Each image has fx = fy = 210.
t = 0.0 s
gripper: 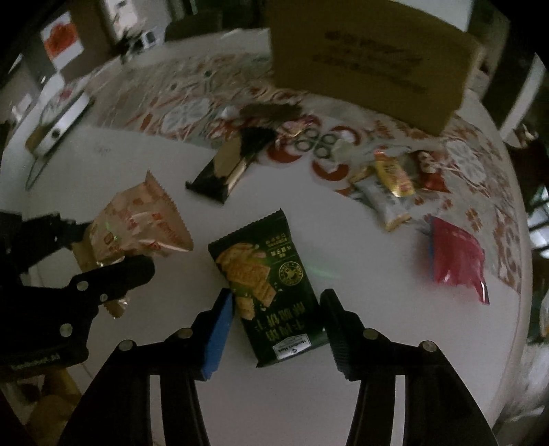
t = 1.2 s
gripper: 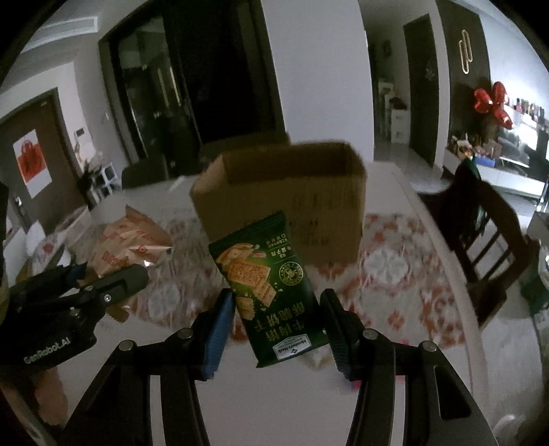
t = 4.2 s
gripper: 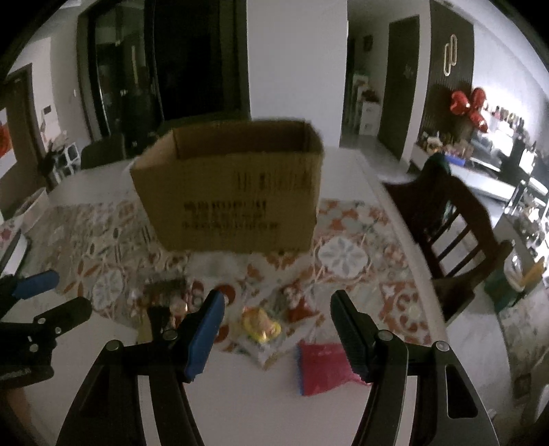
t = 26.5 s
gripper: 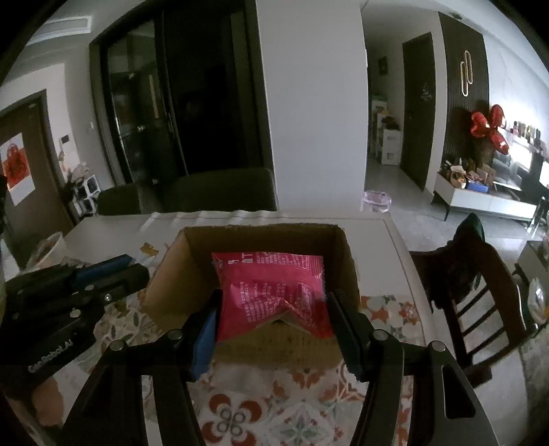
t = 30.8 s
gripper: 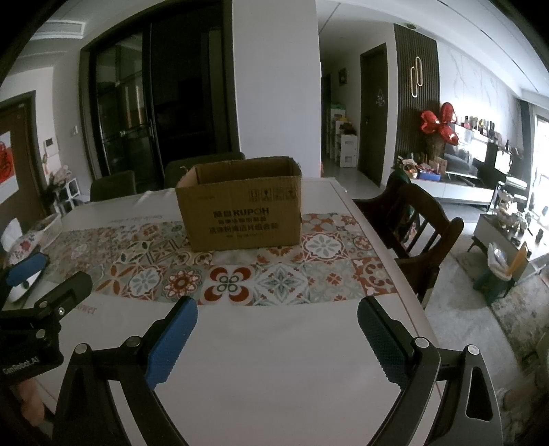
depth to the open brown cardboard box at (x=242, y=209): 37.8 cm
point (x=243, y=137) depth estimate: 138.6 cm
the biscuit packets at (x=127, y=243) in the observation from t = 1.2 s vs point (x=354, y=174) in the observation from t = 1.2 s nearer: the biscuit packets at (x=127, y=243) in the observation from t = 1.2 s
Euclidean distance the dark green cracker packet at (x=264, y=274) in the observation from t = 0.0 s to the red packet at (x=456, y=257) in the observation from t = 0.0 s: 13.8 cm
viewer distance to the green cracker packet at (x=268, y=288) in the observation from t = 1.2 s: 11.4 cm
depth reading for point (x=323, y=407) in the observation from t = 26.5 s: 20.8 cm
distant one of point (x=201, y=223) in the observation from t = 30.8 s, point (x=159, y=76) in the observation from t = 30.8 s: point (x=159, y=76) in the observation from t = 30.8 s
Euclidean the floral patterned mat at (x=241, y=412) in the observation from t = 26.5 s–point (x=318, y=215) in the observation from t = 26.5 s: 49.8 cm
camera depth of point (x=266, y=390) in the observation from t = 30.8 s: 20.2 cm
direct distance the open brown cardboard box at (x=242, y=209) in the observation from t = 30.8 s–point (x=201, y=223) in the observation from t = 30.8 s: 8.6 cm
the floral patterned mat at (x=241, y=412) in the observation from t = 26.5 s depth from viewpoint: 21.1 cm
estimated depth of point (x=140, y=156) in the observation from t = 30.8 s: 151.5 cm
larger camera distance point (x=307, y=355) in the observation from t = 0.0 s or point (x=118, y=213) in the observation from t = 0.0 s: point (x=307, y=355) in the observation from t = 0.0 s
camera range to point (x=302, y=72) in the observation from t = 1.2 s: 100.9 cm
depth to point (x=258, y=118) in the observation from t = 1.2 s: 142.4 cm
